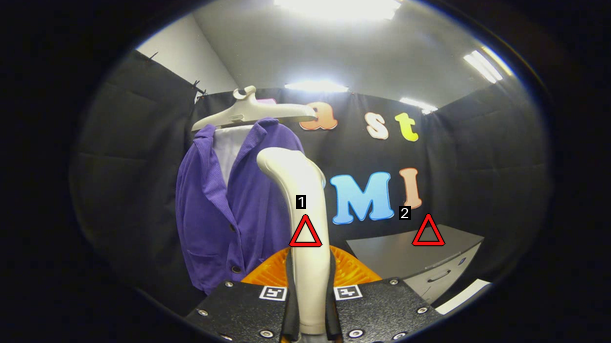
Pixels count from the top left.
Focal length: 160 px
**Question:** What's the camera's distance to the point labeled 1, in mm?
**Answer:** 109

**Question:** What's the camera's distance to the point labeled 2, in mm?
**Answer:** 525

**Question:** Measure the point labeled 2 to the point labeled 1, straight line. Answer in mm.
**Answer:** 745

